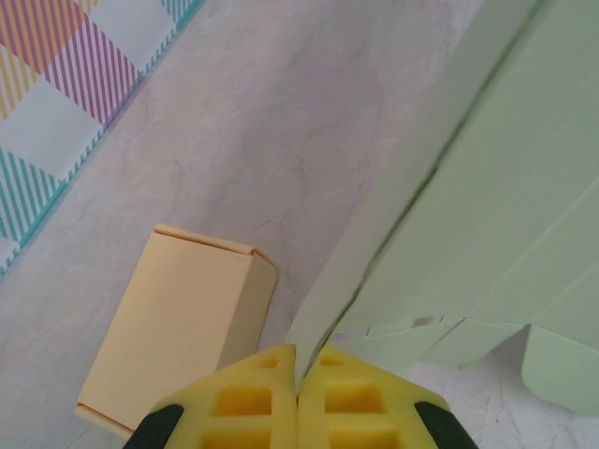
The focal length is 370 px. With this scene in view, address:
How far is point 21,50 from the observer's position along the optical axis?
1.229 ft

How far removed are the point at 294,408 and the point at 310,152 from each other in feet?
0.983

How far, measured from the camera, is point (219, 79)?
1.384 feet

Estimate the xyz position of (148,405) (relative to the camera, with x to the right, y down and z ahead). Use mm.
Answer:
(-102, 126, 255)

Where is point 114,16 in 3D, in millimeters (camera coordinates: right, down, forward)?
(-216, -251, 437)

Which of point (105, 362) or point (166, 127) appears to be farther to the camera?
point (166, 127)

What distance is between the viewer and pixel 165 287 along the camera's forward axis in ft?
0.941

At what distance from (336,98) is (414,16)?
119 mm

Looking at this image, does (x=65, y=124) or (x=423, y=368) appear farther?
(x=65, y=124)

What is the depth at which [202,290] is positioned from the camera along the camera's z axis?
27.6 centimetres

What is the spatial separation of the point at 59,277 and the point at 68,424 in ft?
0.476

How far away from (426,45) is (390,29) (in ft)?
0.146

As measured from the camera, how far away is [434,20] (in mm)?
358

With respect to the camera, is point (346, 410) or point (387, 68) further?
point (387, 68)

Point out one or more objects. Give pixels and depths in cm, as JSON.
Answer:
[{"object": "tan box", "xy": [178, 323], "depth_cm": 27.2}]

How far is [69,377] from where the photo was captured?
332 millimetres

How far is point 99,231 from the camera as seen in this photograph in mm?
389

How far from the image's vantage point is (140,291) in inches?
11.52
